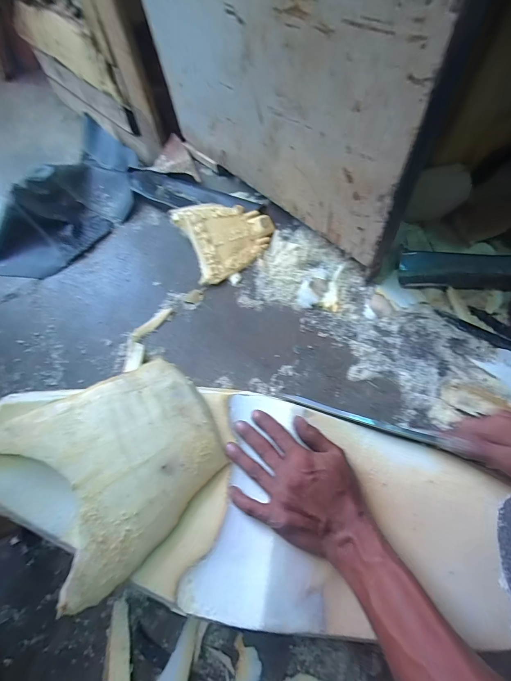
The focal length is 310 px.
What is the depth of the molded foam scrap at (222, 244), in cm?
68.7
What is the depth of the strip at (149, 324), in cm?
61.8
